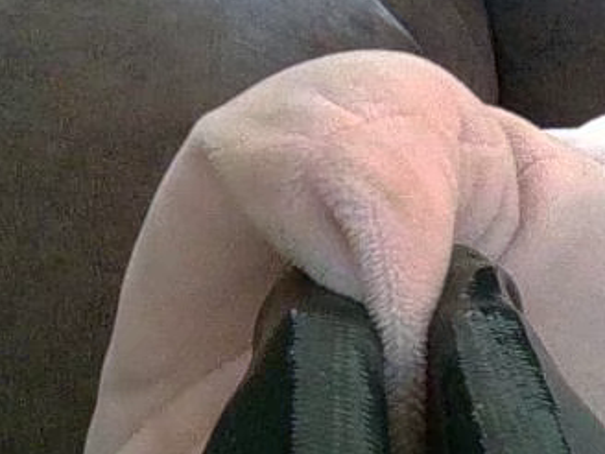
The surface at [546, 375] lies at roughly 66 mm from the camera.
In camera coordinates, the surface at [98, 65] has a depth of 306 mm.
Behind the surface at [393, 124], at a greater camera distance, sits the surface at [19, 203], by 174 mm.
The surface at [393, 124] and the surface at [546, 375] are 36 mm apart.
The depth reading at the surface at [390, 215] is 77 mm.
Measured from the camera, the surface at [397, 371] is 72 mm away.
